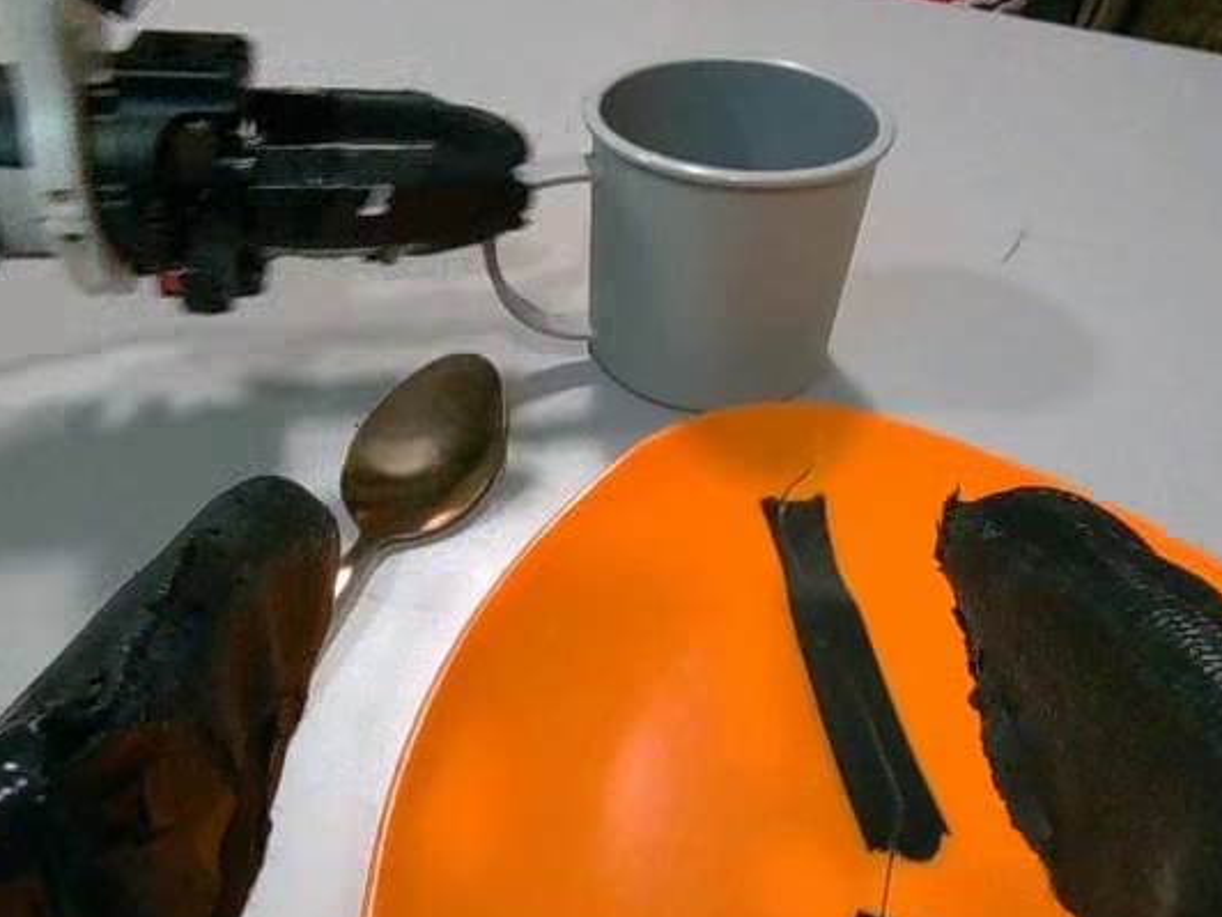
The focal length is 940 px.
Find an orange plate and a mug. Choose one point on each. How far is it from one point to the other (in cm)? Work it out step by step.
Orange plate: pixel (621, 833), depth ~ 19.5 cm
Mug: pixel (720, 290), depth ~ 26.0 cm
Offset across the image ~ 12.8 cm
Depth offset = 26.0 - 19.5 = 6.5 cm
Straight-line distance = sqrt(offset across the image**2 + depth offset**2) = sqrt(12.8**2 + 6.5**2) = 14.4 cm
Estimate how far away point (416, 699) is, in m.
0.211
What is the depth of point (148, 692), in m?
0.064
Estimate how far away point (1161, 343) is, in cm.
31.9
